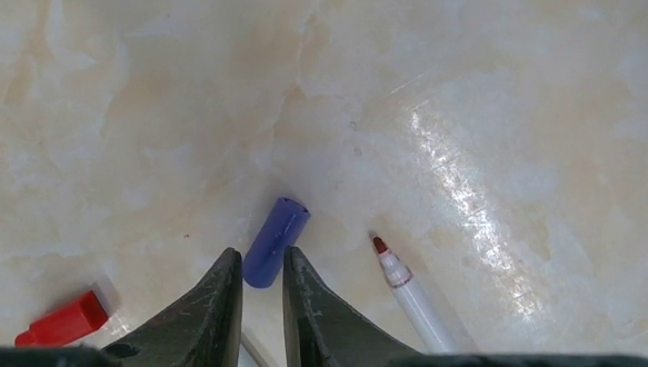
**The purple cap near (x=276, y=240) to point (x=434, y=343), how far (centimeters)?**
Just about 6.4 cm.

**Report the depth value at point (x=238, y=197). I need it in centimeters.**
Roughly 16.5 cm.

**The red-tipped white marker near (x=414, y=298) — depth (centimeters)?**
Close to 16.4 cm.

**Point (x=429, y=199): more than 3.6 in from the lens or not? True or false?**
True.

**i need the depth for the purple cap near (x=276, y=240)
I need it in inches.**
It's 6.3 in away.

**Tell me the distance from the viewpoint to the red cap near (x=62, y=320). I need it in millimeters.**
Somewhere near 163 mm.

